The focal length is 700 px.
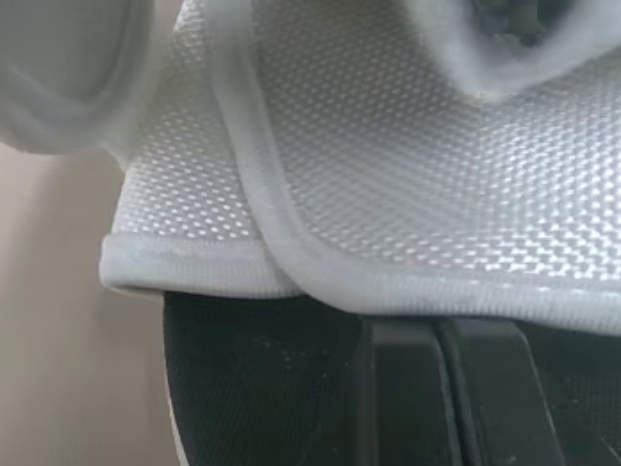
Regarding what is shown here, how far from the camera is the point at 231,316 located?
0.103m

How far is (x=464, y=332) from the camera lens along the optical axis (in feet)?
0.230

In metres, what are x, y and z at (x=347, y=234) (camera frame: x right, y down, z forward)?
(0.005, 0.000, 0.090)

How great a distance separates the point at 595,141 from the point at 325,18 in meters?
0.044

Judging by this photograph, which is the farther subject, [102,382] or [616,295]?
[102,382]

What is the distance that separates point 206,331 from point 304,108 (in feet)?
0.117

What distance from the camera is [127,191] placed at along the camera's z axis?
0.111 meters

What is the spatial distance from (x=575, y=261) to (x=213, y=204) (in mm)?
51

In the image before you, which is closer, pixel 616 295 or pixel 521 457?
pixel 521 457

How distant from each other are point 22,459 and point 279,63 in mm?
81

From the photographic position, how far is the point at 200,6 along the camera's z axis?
11.1cm

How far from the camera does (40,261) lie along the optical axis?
0.154m

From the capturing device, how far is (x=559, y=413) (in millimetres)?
66

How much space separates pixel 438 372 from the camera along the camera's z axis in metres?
0.066

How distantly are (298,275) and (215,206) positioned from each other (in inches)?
0.71

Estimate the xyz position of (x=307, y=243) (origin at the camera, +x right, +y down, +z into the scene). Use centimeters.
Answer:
(0.0, 0.2, 9.2)

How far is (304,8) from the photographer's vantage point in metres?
0.108

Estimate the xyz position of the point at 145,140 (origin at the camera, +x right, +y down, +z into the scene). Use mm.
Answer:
(-24, -14, 108)

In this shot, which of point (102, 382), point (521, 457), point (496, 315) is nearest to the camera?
point (521, 457)

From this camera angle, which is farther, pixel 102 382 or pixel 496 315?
pixel 102 382

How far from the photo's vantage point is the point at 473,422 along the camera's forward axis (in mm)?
61

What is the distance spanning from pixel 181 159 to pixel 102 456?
5.2cm

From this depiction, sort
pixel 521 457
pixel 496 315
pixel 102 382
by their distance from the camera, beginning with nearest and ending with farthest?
pixel 521 457, pixel 496 315, pixel 102 382
